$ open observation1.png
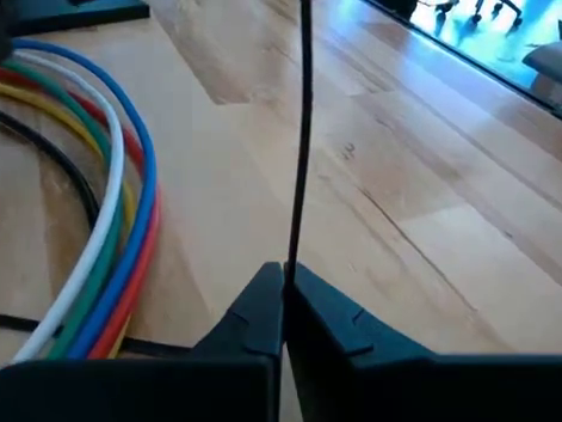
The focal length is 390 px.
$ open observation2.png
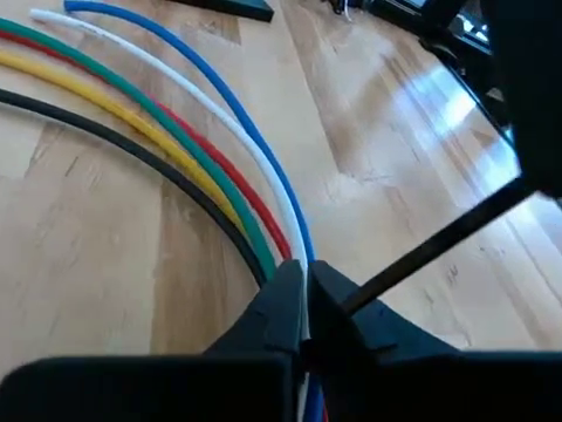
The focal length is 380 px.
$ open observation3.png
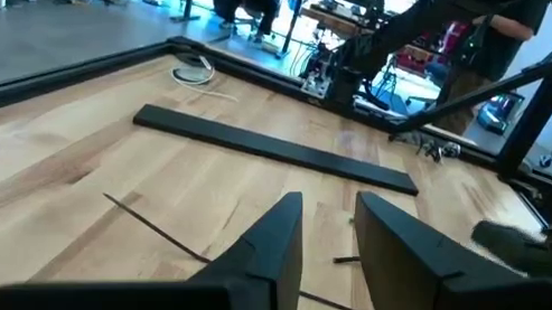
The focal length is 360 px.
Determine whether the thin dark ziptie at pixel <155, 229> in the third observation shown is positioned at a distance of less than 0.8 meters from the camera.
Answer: yes
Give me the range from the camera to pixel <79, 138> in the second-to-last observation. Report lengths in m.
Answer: It's 0.139 meters away.
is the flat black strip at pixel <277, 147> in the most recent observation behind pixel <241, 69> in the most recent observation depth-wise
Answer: no
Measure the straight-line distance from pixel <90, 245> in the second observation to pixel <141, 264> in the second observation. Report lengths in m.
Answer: I get 0.016 meters.
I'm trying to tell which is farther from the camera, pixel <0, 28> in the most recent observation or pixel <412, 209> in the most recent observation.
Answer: Pixel <0, 28> in the most recent observation is deeper.
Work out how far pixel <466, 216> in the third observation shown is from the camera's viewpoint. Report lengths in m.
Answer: Approximately 0.496 meters.
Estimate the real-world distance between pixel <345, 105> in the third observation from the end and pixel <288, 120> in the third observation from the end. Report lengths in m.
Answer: Roughly 0.045 meters in a straight line.
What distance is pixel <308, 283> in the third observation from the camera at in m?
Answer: It's 0.307 meters away.
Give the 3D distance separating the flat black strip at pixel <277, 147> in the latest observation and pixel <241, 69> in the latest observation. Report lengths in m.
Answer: Approximately 0.297 meters.
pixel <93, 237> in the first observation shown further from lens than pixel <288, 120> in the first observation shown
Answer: no
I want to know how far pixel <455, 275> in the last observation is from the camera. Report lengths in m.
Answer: I'd estimate 0.058 meters.
